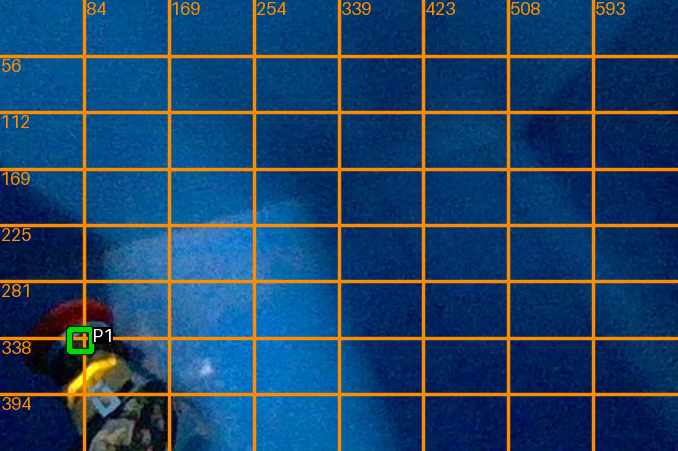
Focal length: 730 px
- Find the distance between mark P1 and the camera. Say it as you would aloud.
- Twenty-seven centimetres.
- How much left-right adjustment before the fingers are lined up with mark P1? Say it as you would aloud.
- Left: thirteen centimetres.
